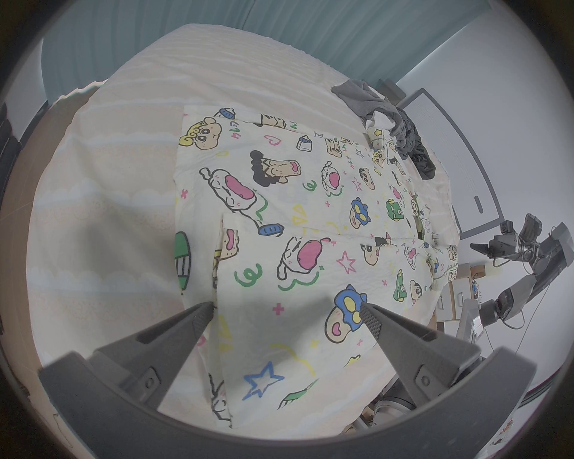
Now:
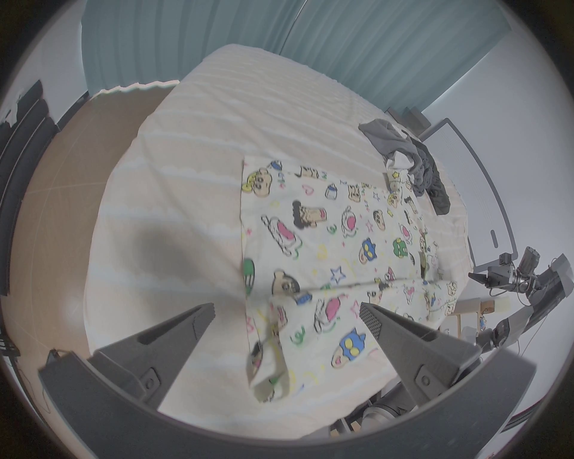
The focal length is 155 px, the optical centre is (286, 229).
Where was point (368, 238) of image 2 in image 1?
[357, 198]
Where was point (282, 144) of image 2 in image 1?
[237, 96]
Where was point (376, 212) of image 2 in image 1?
[362, 170]
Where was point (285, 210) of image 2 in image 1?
[238, 161]
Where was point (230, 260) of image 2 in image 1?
[158, 238]
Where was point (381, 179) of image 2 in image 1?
[362, 138]
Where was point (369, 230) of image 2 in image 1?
[357, 189]
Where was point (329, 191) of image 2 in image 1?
[302, 143]
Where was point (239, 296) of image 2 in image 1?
[175, 292]
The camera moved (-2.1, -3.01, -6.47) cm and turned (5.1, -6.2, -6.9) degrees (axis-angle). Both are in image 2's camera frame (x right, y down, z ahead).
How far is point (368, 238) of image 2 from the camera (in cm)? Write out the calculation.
Same point in image 1: (357, 198)
Lens distortion: too large to triangulate
Depth by eye ≈ 27.0 cm
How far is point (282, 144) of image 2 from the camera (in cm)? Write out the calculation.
Same point in image 1: (237, 96)
Lens distortion: too large to triangulate
Depth by eye ≈ 27.7 cm
